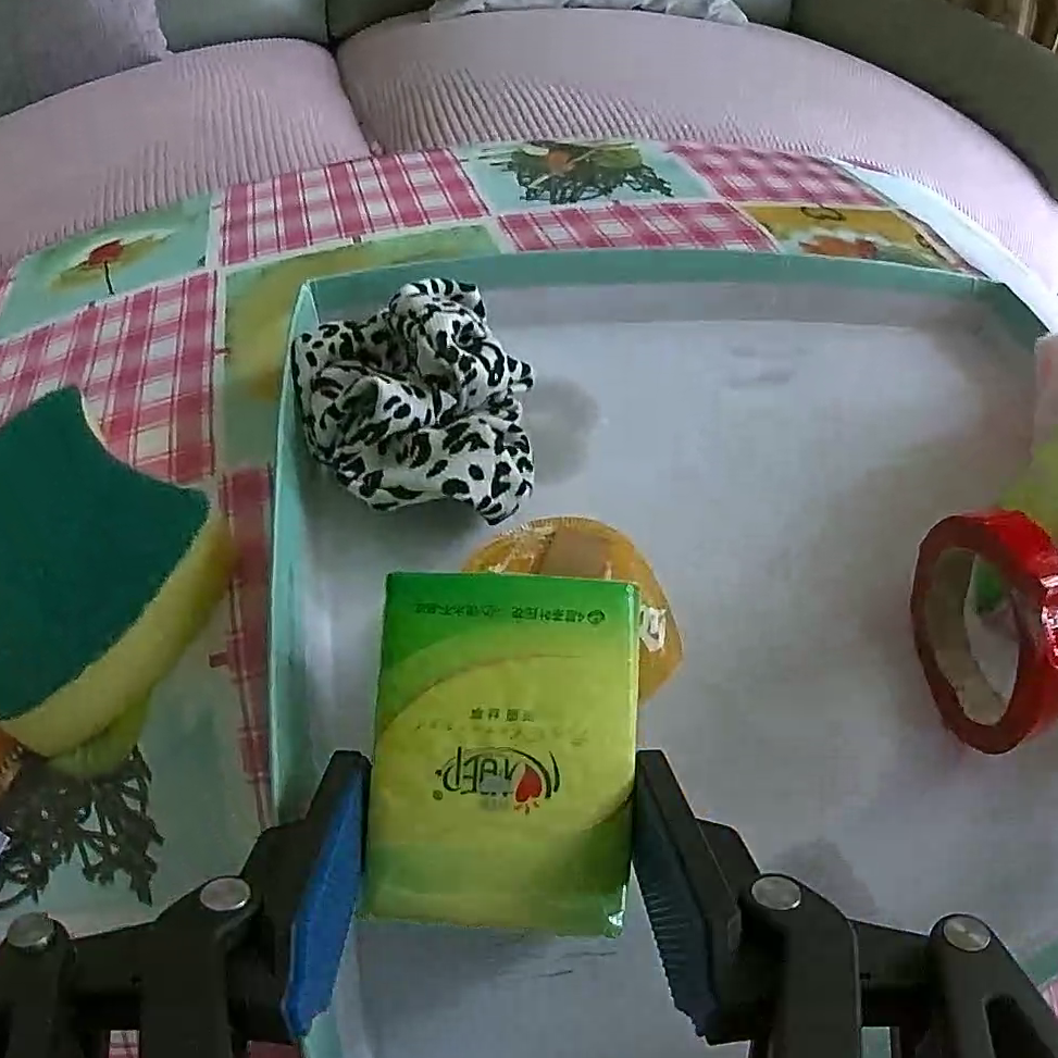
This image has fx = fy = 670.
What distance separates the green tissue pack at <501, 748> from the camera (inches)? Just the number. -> 4.3
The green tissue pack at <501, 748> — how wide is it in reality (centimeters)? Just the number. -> 4.5
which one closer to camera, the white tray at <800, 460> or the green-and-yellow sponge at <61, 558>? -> green-and-yellow sponge
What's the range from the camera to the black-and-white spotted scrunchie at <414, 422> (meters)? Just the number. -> 0.153
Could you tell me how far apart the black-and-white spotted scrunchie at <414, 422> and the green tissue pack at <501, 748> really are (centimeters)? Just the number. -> 8.2
